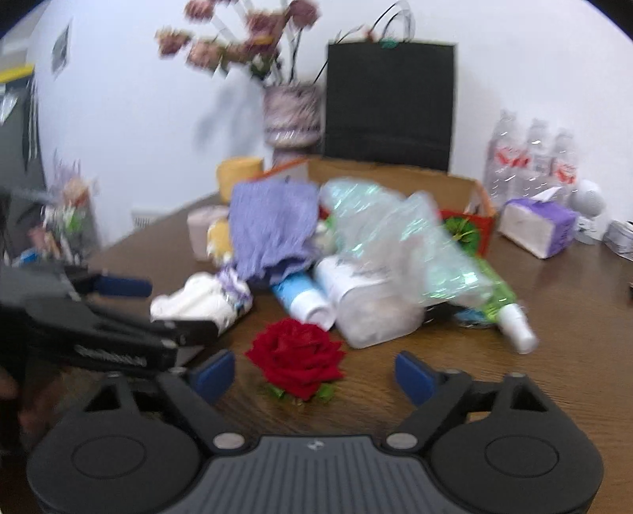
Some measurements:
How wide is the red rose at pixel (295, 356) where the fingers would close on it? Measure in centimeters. ~4.9cm
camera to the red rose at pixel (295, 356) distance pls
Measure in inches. ~6.4in
